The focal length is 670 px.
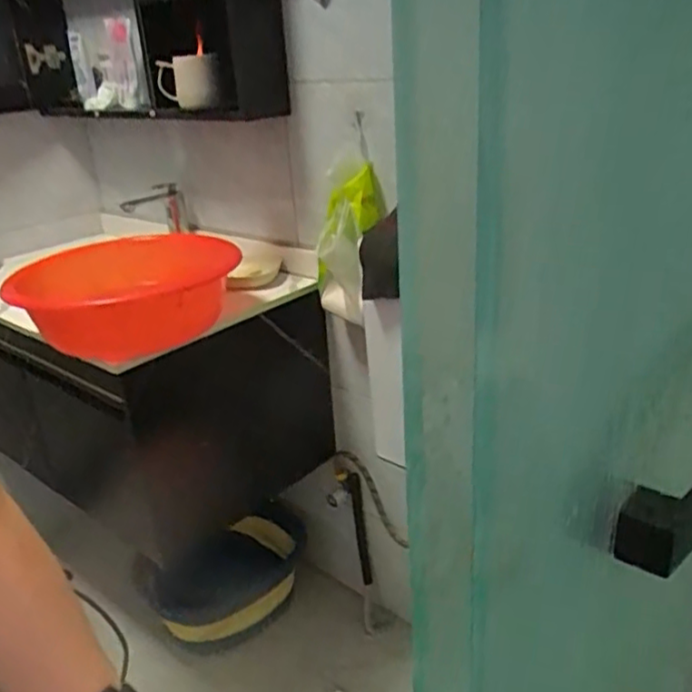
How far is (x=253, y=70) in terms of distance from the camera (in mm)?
994

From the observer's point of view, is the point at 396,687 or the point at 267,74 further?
the point at 396,687

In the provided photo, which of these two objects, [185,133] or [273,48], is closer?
[273,48]

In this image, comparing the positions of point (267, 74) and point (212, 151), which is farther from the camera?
point (212, 151)

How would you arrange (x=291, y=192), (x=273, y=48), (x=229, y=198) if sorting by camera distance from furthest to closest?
(x=229, y=198), (x=291, y=192), (x=273, y=48)

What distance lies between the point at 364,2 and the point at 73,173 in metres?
0.934

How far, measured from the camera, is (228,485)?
1354mm

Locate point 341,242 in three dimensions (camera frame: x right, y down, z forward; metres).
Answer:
(-0.007, -0.150, 0.961)

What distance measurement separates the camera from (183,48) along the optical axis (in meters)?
1.044

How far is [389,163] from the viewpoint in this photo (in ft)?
2.881

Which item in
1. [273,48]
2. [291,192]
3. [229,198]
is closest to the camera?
[273,48]

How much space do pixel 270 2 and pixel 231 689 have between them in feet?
3.769

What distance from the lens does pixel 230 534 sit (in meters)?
1.393

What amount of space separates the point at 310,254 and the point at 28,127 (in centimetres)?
69.2

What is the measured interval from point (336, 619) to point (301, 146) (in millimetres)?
897

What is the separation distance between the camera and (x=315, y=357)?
118.9cm

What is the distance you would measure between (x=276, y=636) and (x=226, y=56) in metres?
1.040

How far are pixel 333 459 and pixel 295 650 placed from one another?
384 mm

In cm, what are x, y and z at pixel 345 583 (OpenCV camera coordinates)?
(-0.1, 48.4, 136.3)

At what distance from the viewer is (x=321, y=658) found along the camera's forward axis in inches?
49.97

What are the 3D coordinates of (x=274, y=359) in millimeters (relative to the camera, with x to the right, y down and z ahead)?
(-126, 23, 1182)

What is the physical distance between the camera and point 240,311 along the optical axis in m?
1.076

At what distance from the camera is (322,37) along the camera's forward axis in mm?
857
